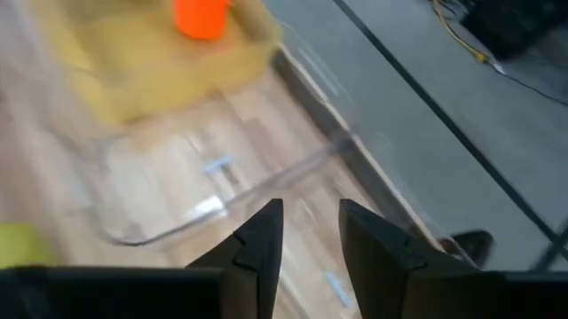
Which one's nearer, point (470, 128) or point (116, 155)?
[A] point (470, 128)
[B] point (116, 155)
B

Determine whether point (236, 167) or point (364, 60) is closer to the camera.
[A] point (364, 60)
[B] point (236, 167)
B

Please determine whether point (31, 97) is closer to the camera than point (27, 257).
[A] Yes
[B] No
B

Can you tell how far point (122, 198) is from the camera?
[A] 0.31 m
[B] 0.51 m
A

